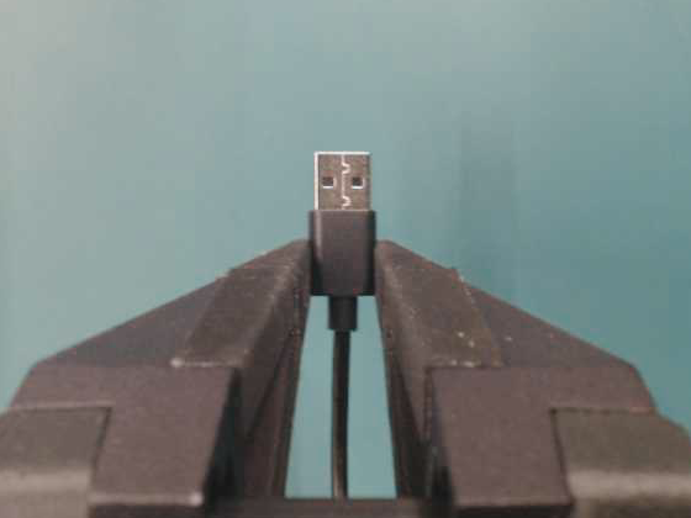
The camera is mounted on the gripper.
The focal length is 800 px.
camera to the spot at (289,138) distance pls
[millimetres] 212mm.
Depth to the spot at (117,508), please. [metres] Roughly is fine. 0.07m.
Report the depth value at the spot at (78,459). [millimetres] 69mm.
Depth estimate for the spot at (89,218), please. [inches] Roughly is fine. 8in.
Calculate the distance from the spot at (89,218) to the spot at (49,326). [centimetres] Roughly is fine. 3cm.
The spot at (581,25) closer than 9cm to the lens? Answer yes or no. No.
